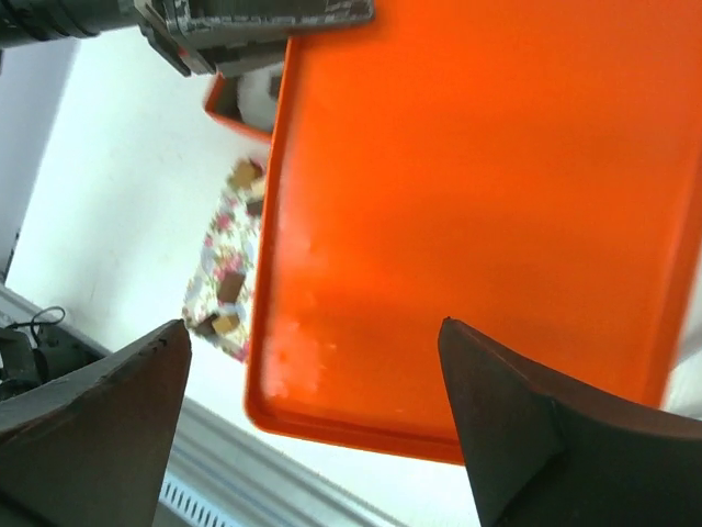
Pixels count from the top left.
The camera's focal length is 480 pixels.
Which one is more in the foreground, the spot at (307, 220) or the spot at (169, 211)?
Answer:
spot at (307, 220)
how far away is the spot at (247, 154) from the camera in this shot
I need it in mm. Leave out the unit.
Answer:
556
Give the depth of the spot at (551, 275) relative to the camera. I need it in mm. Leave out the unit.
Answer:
234
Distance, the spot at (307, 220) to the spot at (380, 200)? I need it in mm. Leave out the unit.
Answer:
37
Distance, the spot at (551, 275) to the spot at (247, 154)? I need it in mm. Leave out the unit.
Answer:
413
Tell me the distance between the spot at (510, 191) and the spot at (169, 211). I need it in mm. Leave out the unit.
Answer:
475
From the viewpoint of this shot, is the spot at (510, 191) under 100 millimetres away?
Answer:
No
